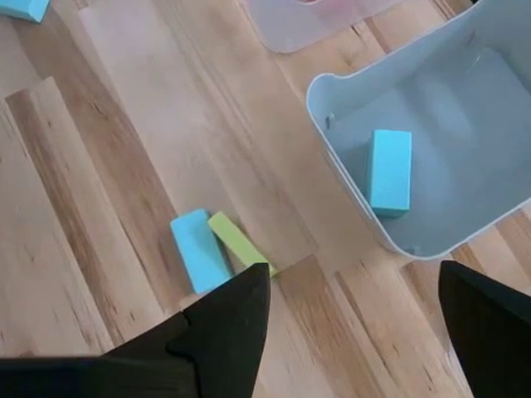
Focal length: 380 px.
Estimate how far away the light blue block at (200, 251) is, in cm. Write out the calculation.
Physical size ~ 2.9 cm
Edges: (183, 258), (218, 244)
Apparent size = sqrt((218 - 183)**2 + (258 - 244)**2) = 38 px
Distance from the camera = focal length * physical size / apparent size = 380 * 2.9 / 38 = 29.0 cm
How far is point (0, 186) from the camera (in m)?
0.315
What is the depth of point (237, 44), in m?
0.342
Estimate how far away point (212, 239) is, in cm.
29.5
